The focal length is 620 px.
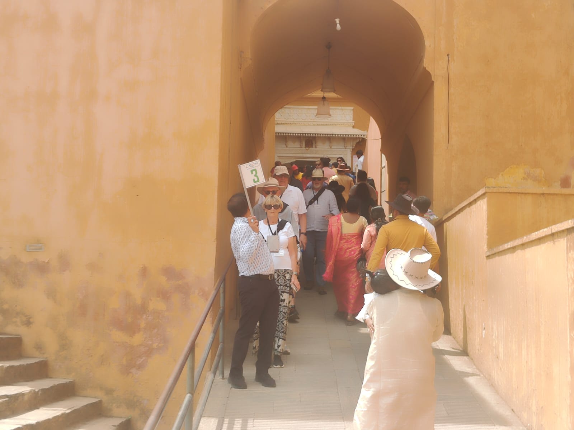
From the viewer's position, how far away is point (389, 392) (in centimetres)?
390

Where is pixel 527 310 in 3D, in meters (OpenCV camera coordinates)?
(1.97, 0.78, 5.06)

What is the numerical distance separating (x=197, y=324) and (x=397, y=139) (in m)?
8.45

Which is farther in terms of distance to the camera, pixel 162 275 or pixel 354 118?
pixel 354 118

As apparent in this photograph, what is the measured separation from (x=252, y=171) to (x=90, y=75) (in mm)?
2155

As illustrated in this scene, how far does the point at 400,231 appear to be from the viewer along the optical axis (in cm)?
613

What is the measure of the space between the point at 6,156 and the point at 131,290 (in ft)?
6.91

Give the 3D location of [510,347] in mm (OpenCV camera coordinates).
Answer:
(1978, 1177, 5496)

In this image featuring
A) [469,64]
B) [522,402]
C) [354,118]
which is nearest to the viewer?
[522,402]

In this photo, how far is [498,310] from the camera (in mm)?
5875

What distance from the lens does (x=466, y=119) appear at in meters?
8.48

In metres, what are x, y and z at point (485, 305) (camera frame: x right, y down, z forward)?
(2.02, 0.92, 6.31)

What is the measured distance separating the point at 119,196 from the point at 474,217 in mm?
3933

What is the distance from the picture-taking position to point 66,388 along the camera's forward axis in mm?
6723

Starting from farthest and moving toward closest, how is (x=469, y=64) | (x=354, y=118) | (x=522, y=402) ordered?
(x=354, y=118), (x=469, y=64), (x=522, y=402)

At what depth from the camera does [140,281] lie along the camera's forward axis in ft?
22.6

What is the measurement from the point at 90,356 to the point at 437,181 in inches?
195

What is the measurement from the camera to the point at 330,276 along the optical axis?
26.4ft

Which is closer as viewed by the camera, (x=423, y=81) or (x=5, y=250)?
(x=5, y=250)

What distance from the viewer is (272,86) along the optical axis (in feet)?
40.6

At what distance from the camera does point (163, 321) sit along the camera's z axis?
686cm

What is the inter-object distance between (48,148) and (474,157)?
5459 millimetres
